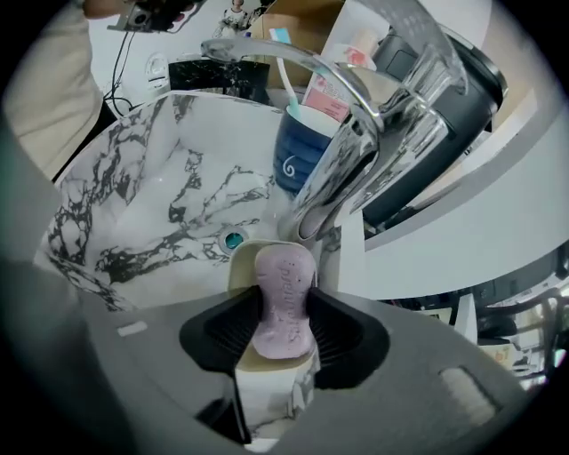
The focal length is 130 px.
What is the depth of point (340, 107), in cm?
13.5
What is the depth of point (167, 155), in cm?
27.2
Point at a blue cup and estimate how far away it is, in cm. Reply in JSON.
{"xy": [303, 139], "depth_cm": 10.9}
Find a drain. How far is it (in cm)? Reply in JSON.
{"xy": [232, 235], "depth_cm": 26.2}
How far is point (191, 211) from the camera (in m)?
0.251
